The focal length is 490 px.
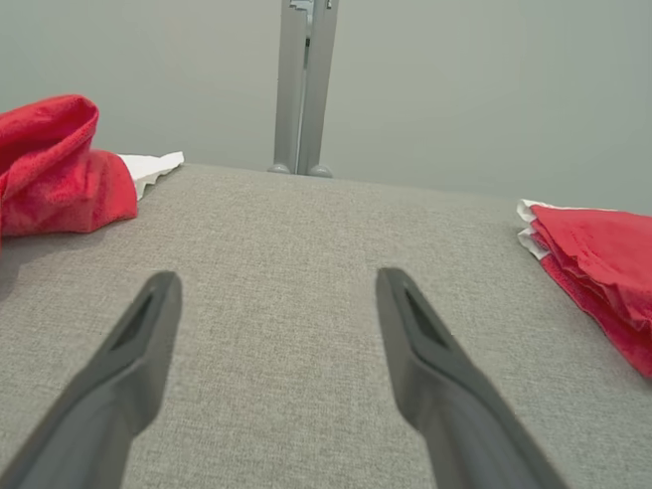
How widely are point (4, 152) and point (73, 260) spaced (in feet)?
0.245

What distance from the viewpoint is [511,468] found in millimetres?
68

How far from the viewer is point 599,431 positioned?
0.793ft

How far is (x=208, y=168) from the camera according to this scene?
0.451 m

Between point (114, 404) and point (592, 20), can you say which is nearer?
point (114, 404)

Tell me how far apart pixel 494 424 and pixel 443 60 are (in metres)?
0.700

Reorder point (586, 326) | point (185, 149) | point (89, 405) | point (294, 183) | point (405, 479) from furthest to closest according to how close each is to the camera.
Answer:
point (185, 149) > point (294, 183) > point (586, 326) > point (405, 479) > point (89, 405)

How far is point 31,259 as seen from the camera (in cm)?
28.3

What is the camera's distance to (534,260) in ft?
1.191

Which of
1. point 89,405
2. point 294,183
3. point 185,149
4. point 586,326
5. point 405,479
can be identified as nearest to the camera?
point 89,405

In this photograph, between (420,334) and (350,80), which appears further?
(350,80)

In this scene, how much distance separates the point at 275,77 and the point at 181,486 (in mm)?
626

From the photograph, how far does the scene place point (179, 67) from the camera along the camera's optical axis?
0.705m

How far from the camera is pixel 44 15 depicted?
666mm

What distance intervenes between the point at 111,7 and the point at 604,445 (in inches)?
29.15

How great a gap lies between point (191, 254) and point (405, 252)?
14.5cm

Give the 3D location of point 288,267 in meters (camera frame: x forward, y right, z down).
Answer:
(0.311, -0.024, 0.015)

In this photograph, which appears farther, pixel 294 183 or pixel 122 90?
pixel 122 90

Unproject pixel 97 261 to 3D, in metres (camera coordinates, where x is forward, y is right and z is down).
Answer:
(0.290, -0.141, 0.011)

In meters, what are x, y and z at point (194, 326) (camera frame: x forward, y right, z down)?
(0.255, -0.070, 0.044)

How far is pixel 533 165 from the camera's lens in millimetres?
780

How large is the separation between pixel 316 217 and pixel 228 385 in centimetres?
17.7

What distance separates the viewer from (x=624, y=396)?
263 mm
